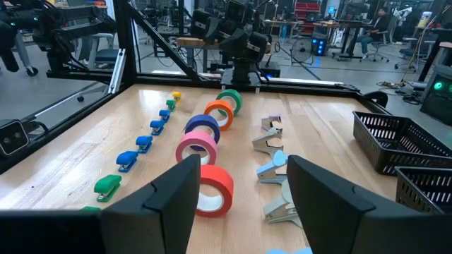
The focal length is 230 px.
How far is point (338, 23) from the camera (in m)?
4.045
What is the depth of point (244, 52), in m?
0.525
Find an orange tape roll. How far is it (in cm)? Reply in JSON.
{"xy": [214, 205], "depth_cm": 28.0}
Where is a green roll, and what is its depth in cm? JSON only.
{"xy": [229, 94], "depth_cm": 52.7}
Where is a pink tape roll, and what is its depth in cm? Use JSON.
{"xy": [196, 137], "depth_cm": 32.6}
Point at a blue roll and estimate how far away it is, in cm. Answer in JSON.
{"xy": [201, 120], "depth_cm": 38.4}
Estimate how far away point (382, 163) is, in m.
0.363
